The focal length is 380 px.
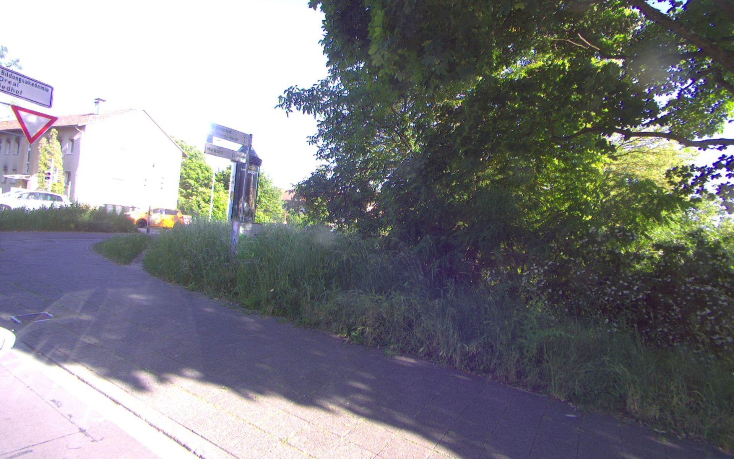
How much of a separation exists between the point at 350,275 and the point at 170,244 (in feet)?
13.5

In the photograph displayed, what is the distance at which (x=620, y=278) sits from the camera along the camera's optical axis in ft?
19.7

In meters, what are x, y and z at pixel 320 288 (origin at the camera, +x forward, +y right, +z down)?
(6.14, -0.78, 0.77)

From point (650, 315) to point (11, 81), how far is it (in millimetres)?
13309

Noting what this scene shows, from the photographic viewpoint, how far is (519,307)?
5564 mm

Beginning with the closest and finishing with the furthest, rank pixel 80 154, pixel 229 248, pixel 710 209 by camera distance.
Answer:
pixel 229 248
pixel 710 209
pixel 80 154

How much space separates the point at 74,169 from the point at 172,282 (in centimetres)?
3392

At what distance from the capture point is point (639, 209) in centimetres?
1023

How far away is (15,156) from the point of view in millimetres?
37729

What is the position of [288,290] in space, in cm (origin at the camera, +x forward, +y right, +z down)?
(639, -135, 83)

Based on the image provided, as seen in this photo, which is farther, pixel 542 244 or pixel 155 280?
pixel 155 280

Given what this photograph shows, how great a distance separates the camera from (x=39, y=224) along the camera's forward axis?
12299 mm

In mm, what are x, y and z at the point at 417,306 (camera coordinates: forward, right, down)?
(5443, 700, 920)

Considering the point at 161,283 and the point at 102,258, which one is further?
the point at 102,258

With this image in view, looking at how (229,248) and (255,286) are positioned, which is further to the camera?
(229,248)

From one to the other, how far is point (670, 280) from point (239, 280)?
7229 millimetres

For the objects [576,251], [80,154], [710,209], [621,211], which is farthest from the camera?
[80,154]

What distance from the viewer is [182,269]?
7.28m

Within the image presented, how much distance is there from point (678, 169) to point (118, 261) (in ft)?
37.8

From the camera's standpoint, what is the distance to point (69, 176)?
110 feet

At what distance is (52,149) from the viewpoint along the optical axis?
27.7 meters

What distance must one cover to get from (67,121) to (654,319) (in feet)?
155

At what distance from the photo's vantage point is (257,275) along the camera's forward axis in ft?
22.4
